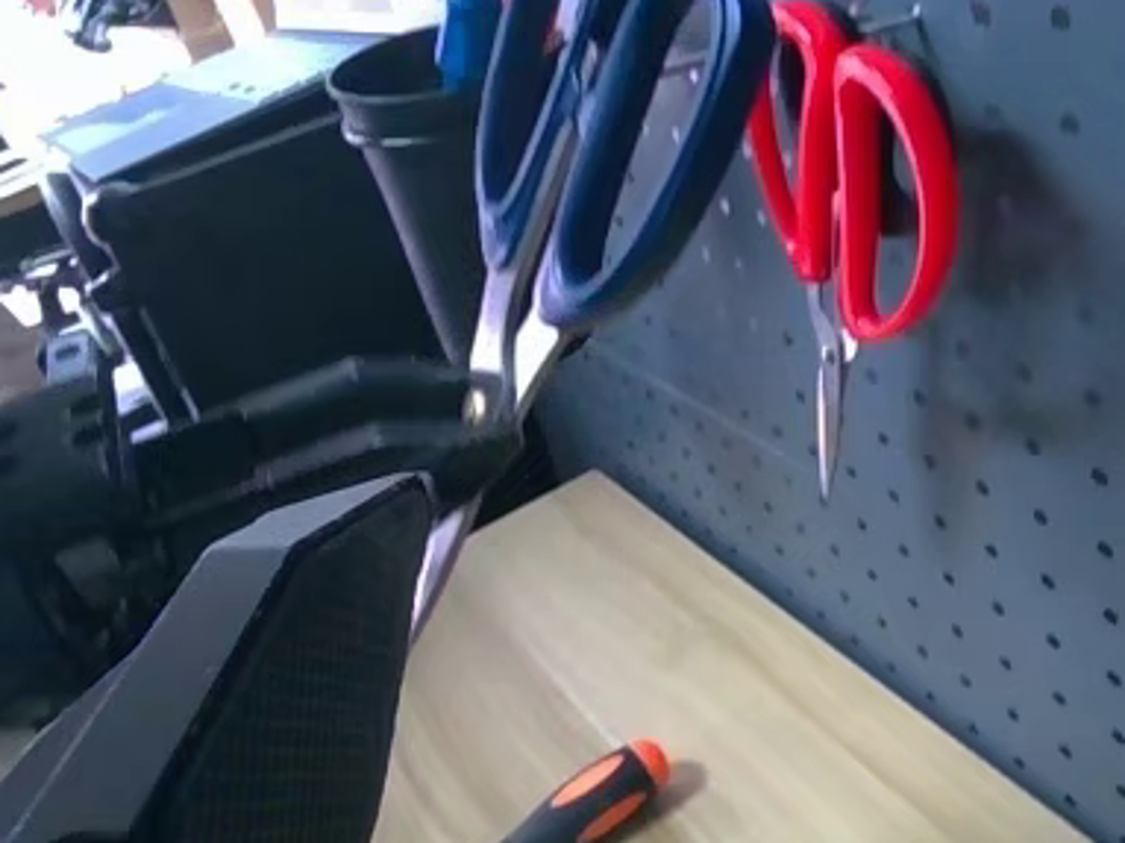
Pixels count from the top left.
[request] Would a block dropped immediately to the image-left of the red handle at <879, 86> crowd the space between the red handle at <879, 86> and the screwdriver at <618, 782>?
[reply] yes
[request] In this frame rotated by 180 degrees, is the screwdriver at <618, 782> to the left or right of the red handle at <879, 86>?
[reply] right
[request] With a dark bar growing down from the image's top, would the red handle at <879, 86> stay uncovered longer than the screwdriver at <618, 782>?
[reply] no
